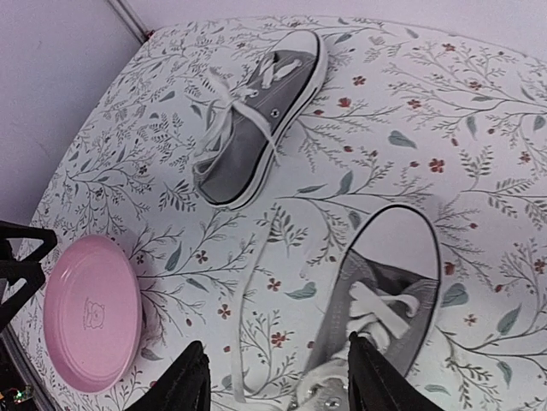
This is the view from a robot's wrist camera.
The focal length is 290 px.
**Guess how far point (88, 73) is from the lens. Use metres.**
Roughly 0.52 metres

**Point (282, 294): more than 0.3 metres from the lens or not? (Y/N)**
N

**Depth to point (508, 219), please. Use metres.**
Roughly 0.21 metres

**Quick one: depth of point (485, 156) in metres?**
Roughly 0.24 metres

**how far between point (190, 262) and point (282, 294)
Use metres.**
Roughly 0.11 metres

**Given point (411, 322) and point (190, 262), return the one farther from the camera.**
Point (190, 262)

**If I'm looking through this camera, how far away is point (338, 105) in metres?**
Roughly 0.32 metres

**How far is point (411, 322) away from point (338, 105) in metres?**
Roughly 0.24 metres

